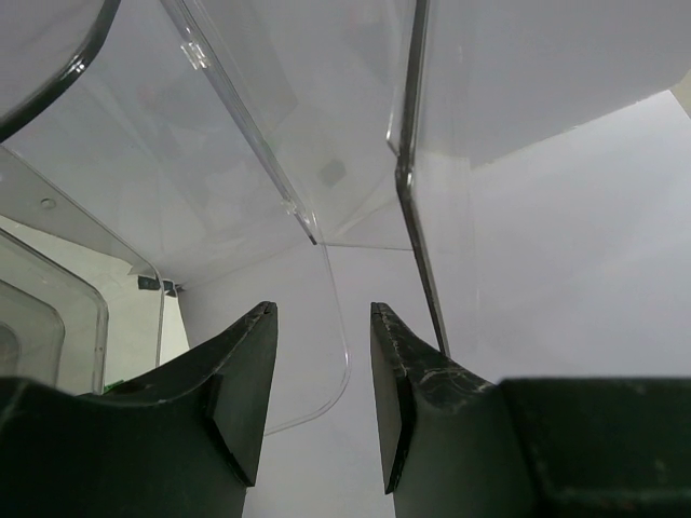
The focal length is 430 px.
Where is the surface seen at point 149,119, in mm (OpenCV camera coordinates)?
(-121, -93, 271)

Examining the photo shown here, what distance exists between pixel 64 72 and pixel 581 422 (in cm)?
13.7

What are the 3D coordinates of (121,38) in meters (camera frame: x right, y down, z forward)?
(-0.114, -0.118, 0.220)

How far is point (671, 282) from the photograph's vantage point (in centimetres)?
63.2

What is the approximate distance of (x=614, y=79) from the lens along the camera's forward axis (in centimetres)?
62.9

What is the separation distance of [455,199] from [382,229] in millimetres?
138

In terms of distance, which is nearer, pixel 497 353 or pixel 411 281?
pixel 497 353

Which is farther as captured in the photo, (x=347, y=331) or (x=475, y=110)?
(x=347, y=331)

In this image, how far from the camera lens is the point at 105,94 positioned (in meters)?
0.25

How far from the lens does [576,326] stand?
645 mm

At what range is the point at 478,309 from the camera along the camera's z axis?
2.258 feet

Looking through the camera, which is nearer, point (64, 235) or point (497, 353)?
point (64, 235)

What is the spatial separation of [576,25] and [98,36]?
565 mm

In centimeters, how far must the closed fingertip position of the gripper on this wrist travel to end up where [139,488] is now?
9.7

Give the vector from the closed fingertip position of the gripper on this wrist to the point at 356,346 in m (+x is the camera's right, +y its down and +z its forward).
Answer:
(0.039, 0.129, 0.590)

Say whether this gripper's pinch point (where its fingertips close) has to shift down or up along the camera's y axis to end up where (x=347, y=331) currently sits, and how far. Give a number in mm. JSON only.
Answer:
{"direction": "down", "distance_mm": 104}

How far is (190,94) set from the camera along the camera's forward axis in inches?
10.27

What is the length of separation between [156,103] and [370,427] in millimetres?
602

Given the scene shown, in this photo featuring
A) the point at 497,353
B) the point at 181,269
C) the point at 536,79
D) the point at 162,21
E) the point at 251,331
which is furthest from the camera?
the point at 181,269

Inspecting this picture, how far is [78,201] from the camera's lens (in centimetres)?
31.9

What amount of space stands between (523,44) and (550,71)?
0.287 feet

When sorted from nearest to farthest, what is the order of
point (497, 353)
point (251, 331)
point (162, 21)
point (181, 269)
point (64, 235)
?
point (251, 331) < point (162, 21) < point (64, 235) < point (497, 353) < point (181, 269)

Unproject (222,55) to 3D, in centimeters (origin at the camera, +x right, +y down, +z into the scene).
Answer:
(-7.0, -12.7, 25.7)

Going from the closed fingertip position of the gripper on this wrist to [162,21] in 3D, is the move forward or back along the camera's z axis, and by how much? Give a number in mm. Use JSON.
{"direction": "forward", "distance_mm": 69}

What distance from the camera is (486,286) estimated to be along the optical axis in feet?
2.27

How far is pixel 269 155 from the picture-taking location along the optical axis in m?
0.31

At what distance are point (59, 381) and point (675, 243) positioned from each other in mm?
825
